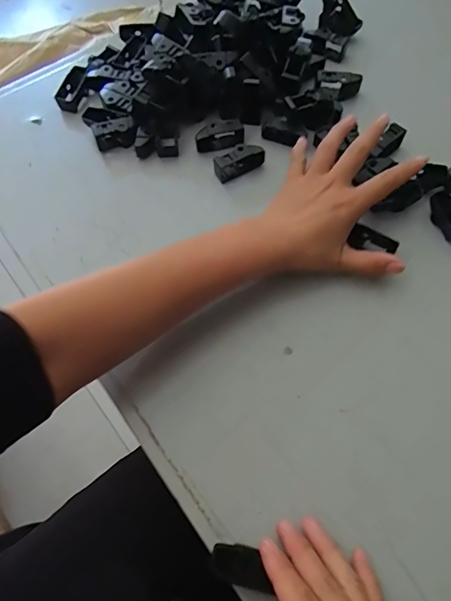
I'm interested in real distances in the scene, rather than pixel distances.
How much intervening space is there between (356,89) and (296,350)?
11.84 inches

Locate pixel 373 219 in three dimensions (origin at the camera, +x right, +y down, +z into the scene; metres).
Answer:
(0.137, -0.075, 0.412)

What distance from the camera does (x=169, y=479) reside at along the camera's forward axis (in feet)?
1.063

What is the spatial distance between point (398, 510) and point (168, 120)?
0.398m

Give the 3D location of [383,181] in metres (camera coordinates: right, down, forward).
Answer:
(0.131, -0.099, 0.368)

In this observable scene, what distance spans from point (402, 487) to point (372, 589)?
72mm

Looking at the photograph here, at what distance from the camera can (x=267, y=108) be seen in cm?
46.0

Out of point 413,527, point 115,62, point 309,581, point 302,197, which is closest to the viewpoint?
point 309,581

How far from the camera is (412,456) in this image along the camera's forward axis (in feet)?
1.084

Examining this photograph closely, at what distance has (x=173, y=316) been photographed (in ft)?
1.044

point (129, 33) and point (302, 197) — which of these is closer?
point (302, 197)

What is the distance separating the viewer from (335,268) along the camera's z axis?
372mm

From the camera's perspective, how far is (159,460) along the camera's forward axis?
330 mm

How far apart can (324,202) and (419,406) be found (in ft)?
0.583

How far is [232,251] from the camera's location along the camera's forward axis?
0.331m

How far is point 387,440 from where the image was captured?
337mm

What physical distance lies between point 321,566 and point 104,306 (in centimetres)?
21.3

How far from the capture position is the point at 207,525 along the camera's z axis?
12.25 inches

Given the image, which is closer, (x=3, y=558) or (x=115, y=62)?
(x=3, y=558)

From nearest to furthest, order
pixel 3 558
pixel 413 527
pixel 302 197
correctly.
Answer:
pixel 413 527 < pixel 302 197 < pixel 3 558

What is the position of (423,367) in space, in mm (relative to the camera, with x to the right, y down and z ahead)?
(157, 53, 354)

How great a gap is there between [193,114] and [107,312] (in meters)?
0.265

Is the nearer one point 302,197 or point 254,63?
point 302,197
